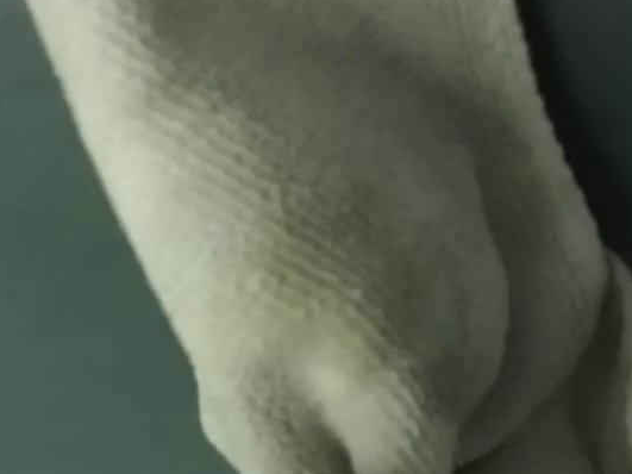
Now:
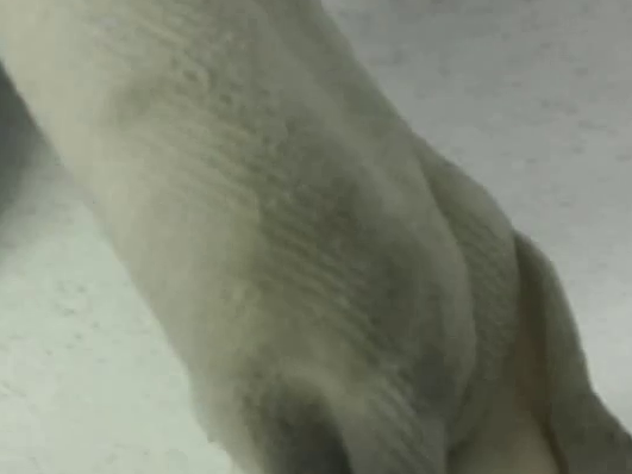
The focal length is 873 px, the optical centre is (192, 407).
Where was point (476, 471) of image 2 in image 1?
moved
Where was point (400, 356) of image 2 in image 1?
moved
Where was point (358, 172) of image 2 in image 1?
moved
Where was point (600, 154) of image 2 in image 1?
out of view
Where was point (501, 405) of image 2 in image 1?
moved
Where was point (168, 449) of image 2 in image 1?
out of view
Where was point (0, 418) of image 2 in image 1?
out of view
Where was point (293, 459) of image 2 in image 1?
moved
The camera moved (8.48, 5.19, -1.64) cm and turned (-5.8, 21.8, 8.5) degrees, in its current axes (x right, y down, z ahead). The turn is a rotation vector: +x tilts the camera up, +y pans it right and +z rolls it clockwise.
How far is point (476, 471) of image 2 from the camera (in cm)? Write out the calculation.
Same point in image 1: it moved, so can't triangulate
Depth by eye ≈ 16.2 cm
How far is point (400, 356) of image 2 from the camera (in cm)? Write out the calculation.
Same point in image 1: it moved, so can't triangulate
Depth by eye ≈ 14.1 cm
